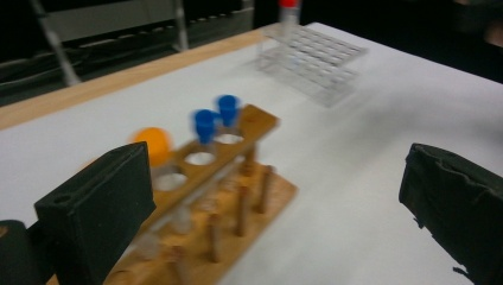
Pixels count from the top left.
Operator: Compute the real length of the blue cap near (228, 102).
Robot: Roughly 22 mm.
